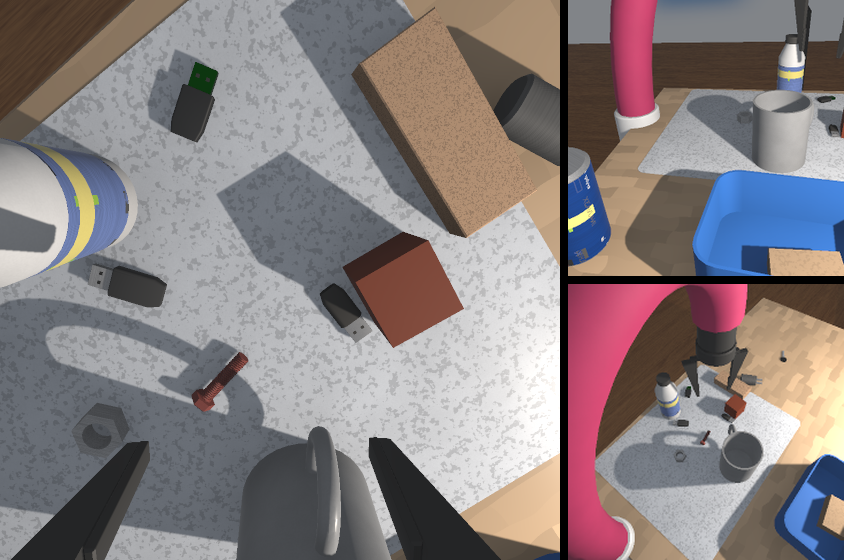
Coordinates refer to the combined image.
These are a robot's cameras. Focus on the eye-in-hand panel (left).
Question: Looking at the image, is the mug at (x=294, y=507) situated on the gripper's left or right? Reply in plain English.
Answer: Horizontally, the mug at (x=294, y=507) is offset from the gripper to the right.

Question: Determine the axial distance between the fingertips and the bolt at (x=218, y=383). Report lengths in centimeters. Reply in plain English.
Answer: Ignoring sideways offset, the bolt at (x=218, y=383) is ahead of the fingertips along the approach axis by 12.0 centimeters.

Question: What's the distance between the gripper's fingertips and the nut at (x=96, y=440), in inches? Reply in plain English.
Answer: The Euclidean distance from the gripper fingertips to the nut at (x=96, y=440) is 7.0 inches.

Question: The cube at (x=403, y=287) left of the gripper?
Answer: no

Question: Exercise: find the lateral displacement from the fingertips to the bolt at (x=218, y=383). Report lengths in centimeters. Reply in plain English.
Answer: The off-center distance of the bolt at (x=218, y=383) from the gripper centerline is 2.7 centimeters left.

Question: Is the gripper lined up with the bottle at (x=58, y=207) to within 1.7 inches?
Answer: no

